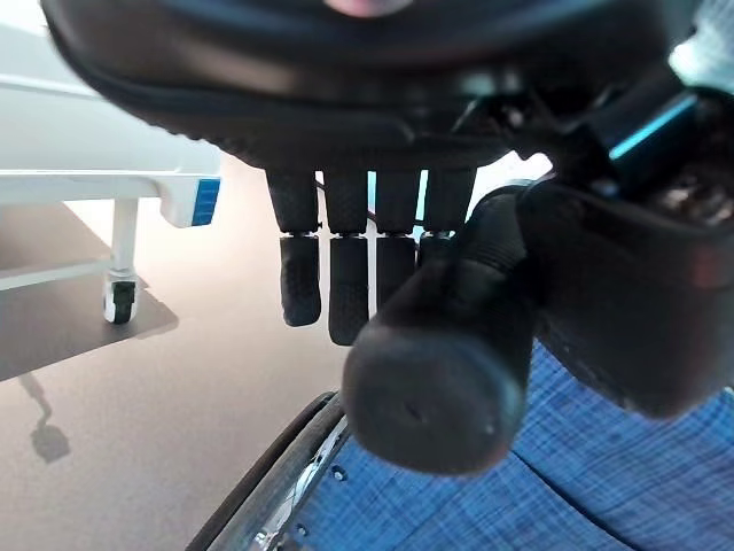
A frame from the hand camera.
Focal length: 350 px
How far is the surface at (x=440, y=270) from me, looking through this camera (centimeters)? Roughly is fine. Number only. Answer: 7
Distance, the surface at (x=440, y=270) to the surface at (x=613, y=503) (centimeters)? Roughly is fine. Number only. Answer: 24
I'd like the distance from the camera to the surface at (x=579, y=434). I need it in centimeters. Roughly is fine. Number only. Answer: 22
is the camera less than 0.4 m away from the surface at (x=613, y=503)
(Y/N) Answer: Y
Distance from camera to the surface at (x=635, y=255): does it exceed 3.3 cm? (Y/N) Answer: Y
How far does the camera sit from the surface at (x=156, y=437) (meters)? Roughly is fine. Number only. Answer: 0.55
